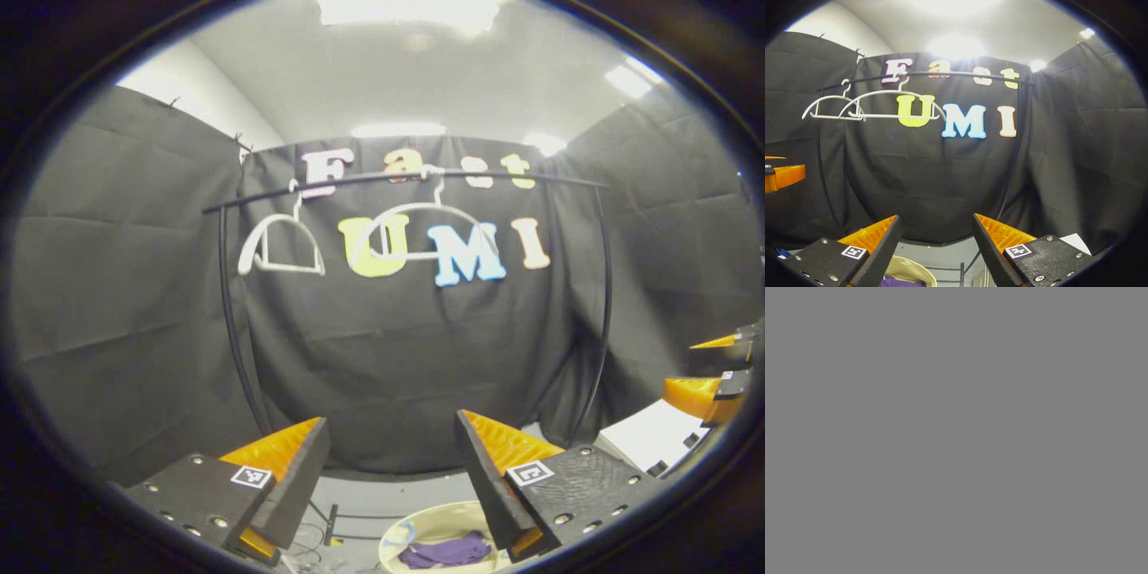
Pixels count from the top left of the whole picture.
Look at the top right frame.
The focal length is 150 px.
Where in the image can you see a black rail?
(926, 75)

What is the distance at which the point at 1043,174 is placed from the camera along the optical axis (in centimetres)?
90.5

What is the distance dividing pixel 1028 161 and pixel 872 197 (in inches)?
54.62

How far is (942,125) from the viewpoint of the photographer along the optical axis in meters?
1.128

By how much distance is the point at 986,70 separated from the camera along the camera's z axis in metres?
1.208

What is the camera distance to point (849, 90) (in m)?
0.970

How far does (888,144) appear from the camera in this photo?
1.054m

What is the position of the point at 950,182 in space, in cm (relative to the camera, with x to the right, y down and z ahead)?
(-4.1, 35.4, 111.1)

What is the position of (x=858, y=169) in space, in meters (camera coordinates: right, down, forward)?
(-0.822, 0.252, 1.003)

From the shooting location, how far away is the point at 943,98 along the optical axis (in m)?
1.155

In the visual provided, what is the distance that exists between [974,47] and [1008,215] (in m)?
3.360

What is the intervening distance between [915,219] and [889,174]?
50.2 centimetres

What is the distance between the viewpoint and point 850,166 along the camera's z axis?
0.989m

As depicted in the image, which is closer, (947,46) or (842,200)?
(842,200)

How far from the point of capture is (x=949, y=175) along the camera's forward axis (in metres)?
1.111

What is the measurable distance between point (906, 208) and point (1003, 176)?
0.896 meters

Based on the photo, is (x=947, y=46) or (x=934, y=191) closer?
(x=934, y=191)
